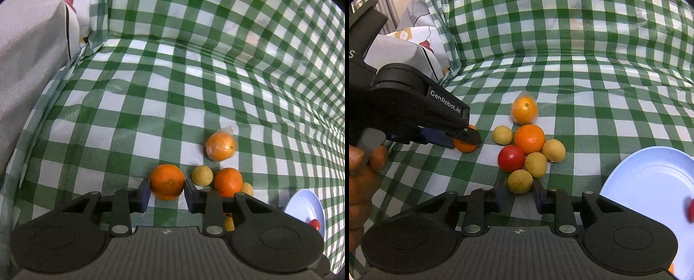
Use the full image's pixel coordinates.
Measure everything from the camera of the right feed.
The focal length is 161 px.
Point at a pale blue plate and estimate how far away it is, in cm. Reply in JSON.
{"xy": [651, 183], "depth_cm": 13.4}
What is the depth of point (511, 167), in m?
0.18
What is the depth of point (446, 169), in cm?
20.4
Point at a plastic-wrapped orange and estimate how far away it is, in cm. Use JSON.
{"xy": [524, 109], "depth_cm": 21.0}
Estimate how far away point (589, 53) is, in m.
0.34
